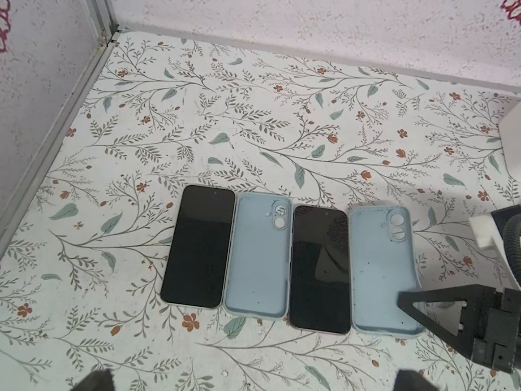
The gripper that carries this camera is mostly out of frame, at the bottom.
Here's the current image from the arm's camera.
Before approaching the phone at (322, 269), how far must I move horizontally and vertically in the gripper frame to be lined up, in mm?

77 millimeters to the right, then 129 millimeters down.

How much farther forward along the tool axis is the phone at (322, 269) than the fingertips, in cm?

23.1 centimeters.

